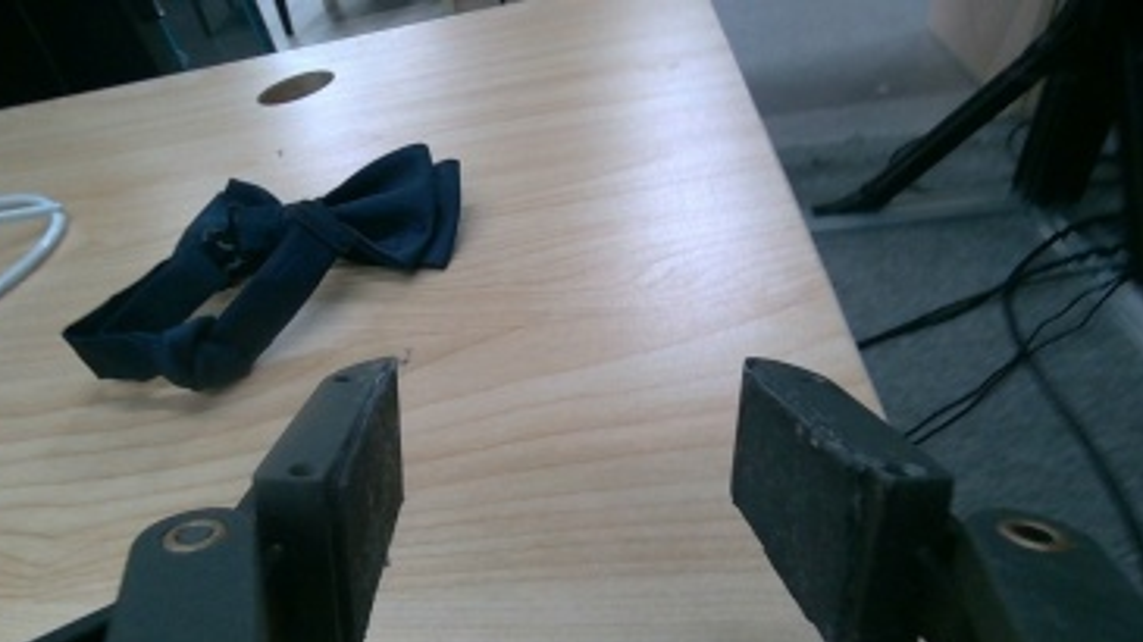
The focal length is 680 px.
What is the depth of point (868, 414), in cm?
8.3
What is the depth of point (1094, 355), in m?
0.907
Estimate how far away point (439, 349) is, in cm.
20.6
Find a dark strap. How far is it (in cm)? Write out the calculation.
Pixel: (380, 223)
Edge pixels: (85, 362), (453, 161)
Apparent span = sqrt((453 - 85)^2 + (362 - 161)^2) = 419 px
Actual span ≈ 14.0 cm
Depth = focal length * actual span / apparent span = 680 * 14.0 / 419 = 22.7 cm
